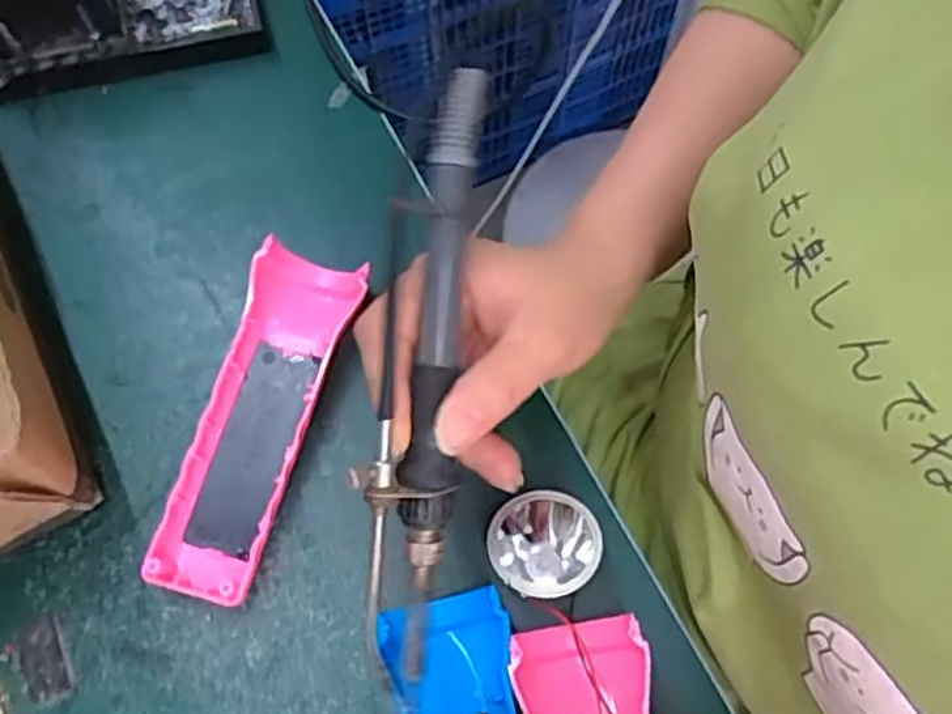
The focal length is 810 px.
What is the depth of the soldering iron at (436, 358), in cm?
25.7
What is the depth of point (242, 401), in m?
0.335
